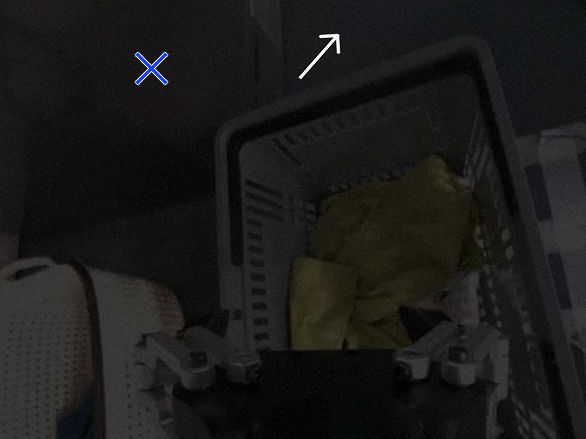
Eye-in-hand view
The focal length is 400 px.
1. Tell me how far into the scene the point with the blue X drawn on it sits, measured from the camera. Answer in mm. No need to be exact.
437
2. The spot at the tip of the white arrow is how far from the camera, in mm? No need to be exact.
665
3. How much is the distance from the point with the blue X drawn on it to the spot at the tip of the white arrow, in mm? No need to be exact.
355
